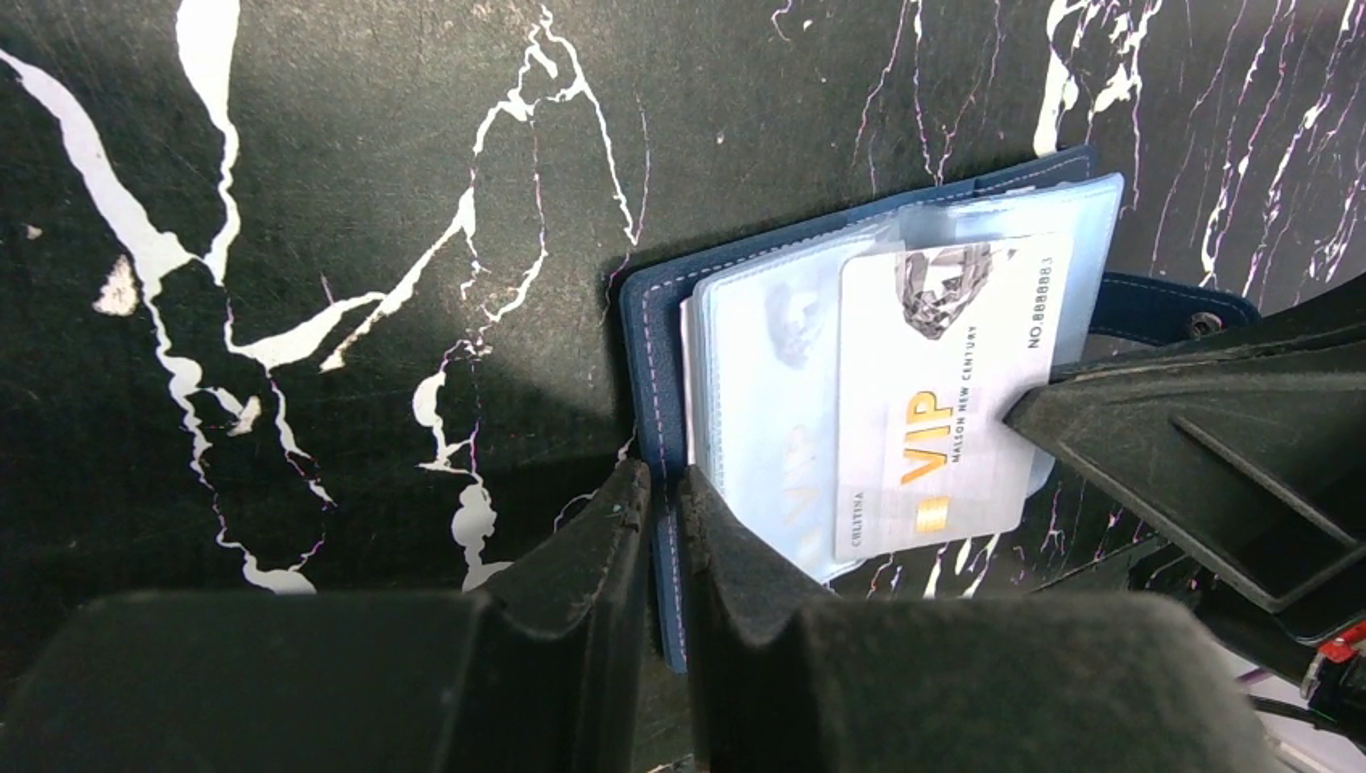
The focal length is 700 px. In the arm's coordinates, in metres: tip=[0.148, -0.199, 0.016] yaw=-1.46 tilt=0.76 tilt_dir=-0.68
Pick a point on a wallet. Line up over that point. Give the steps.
Wallet: pixel (1146, 306)
Spot straight below the gripper: (649, 469)
Gap right in the picture ≈ 0.167 m
Gap up in the picture ≈ 0.018 m
Picture right, in the arm's axes = (cos(yaw), sin(yaw)) = (cos(-1.46), sin(-1.46)) = (0.111, -0.994)
Picture up, in the arm's axes = (-sin(yaw), cos(yaw)) = (0.994, 0.111)
Move = gap right × picture right + gap up × picture up = 0.167 × (0.111, -0.994) + 0.018 × (0.994, 0.111) = (0.036, -0.164) m
Goal = tip + move = (0.148, -0.199) + (0.036, -0.164) = (0.184, -0.363) m
Distance to move = √(0.036² + (-0.164)²) = 0.168 m
Lined up before moving (within 0.02 m)? 0.168 ≥ 0.02, so no
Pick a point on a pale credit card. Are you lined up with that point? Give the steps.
Pale credit card: pixel (951, 310)
Spot straight below the gripper: (649, 469)
Gap right in the picture ≈ 0.071 m
Gap up in the picture ≈ 0.029 m
Picture right, in the arm's axes = (cos(yaw), sin(yaw)) = (cos(-1.46), sin(-1.46)) = (0.111, -0.994)
Picture up, in the arm's axes = (-sin(yaw), cos(yaw)) = (0.994, 0.111)
Move = gap right × picture right + gap up × picture up = 0.071 × (0.111, -0.994) + 0.029 × (0.994, 0.111) = (0.037, -0.067) m
Goal = tip + move = (0.148, -0.199) + (0.037, -0.067) = (0.185, -0.266) m
Distance to move = √(0.037² + (-0.067)²) = 0.077 m
Lined up (within 0.02 m)? 0.077 ≥ 0.02, so no
